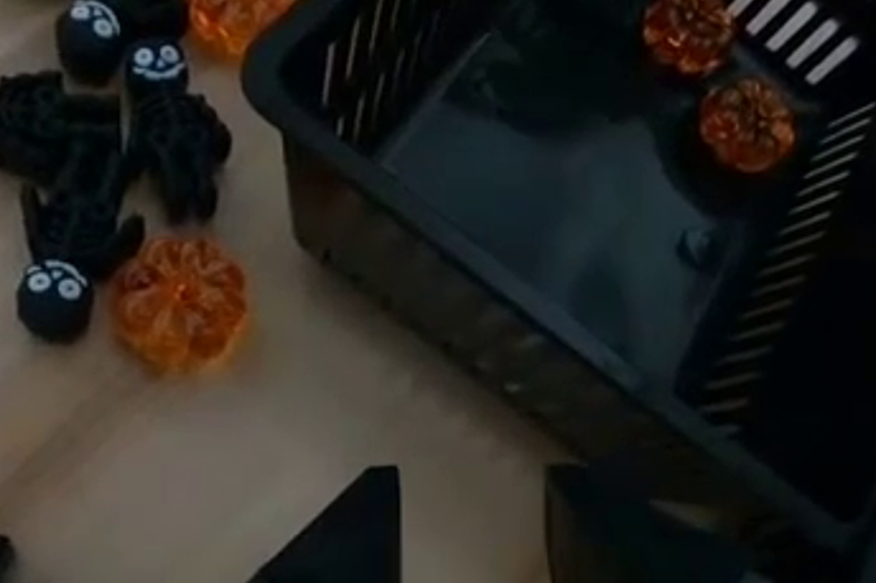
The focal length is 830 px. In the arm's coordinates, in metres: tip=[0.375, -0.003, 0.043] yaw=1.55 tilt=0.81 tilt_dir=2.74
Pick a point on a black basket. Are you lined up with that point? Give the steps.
Black basket: at (686, 176)
Spot straight below the gripper: (376, 555)
Error right in the image ≈ 0.076 m
Error up in the image ≈ 0.095 m
Image right, in the arm's axes = (cos(yaw), sin(yaw)) = (cos(1.55), sin(1.55)) = (0.021, 1.000)
Image up, in the arm's axes = (-sin(yaw), cos(yaw)) = (-1.000, 0.021)
Move = error right * image right + error up * image up = 0.076 * (0.021, 1.000) + 0.095 * (-1.000, 0.021) = (-0.093, 0.078) m
New position = tip + move = (0.375, -0.003) + (-0.093, 0.078) = (0.282, 0.075) m
Distance to move = sqrt((-0.093)^2 + 0.078^2) = 0.121 m
Lined up (within 0.02 m)? 0.121 >= 0.02, so no
